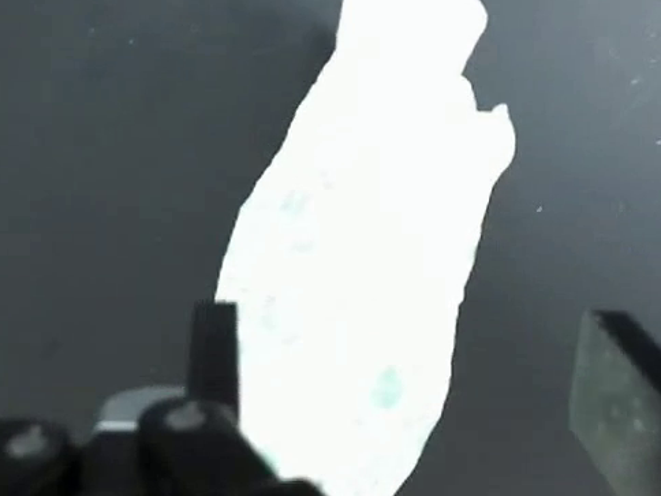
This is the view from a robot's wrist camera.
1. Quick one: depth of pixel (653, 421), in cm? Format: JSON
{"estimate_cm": 14}
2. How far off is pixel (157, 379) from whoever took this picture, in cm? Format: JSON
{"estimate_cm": 47}
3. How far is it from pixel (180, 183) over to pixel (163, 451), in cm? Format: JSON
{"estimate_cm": 35}
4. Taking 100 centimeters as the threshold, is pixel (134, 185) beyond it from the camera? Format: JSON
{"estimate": false}
